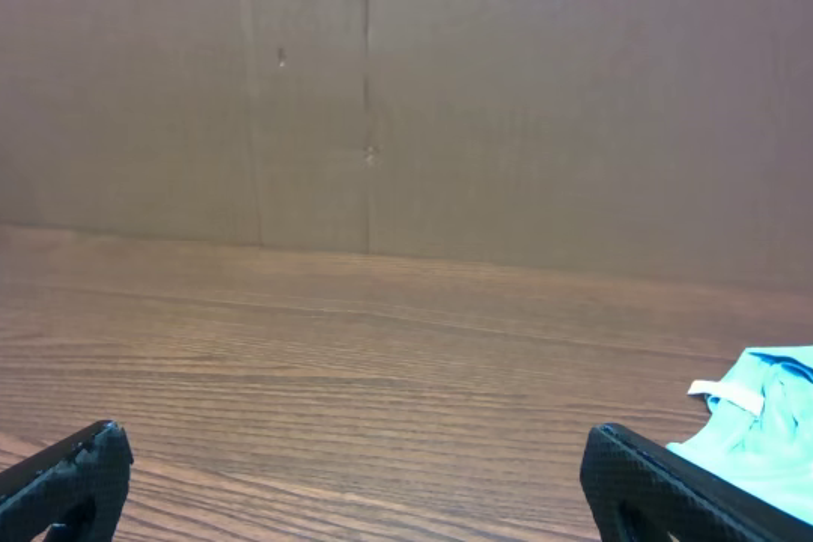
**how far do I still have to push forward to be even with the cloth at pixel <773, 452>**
Estimated 17.8 cm.

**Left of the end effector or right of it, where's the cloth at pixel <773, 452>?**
I'd say right.

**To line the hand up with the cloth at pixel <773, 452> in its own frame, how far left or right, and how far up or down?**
Go 28.3 cm to the right and 17.9 cm down.

